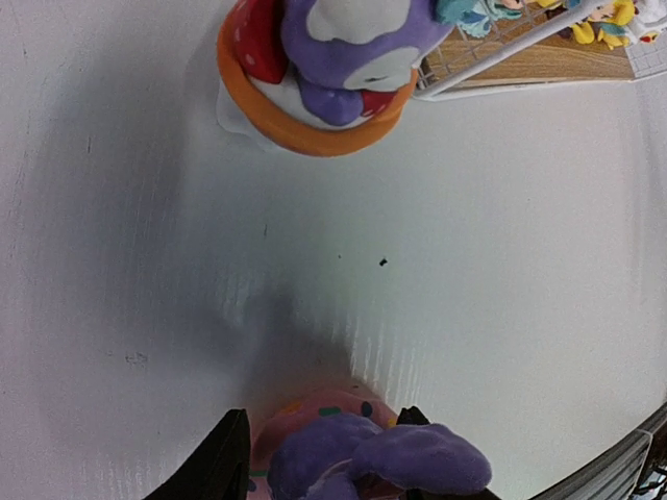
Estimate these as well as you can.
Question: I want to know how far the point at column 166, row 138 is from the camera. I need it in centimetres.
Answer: 10.0 cm

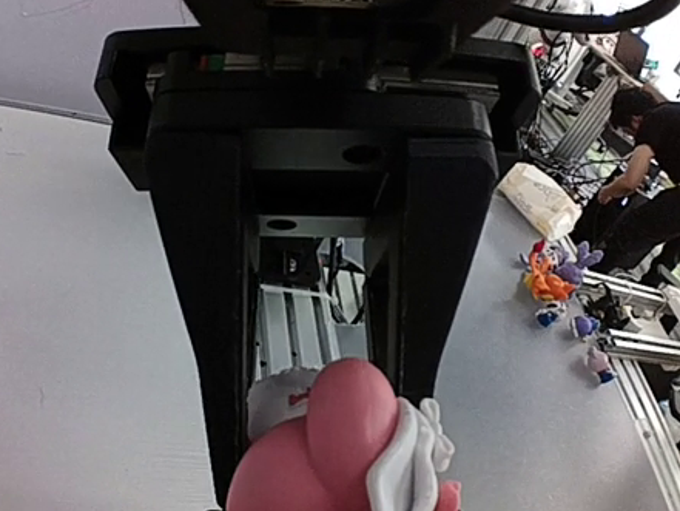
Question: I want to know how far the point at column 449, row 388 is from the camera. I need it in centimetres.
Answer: 52.5 cm

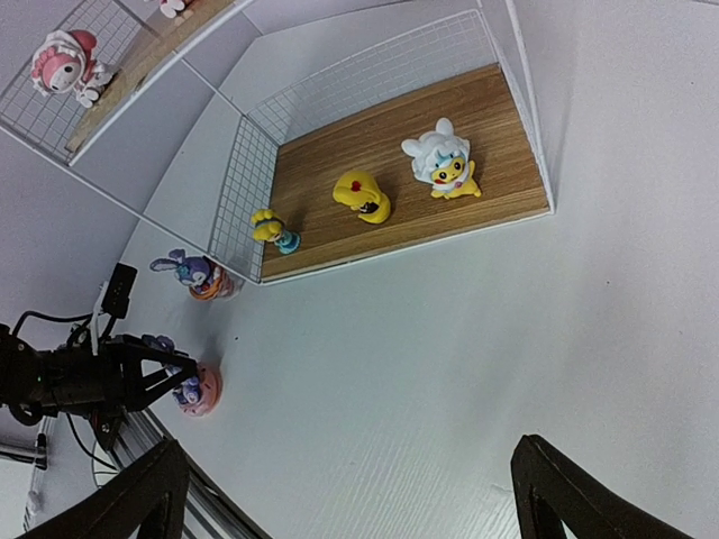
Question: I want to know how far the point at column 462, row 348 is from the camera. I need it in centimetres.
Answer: 28.0 cm

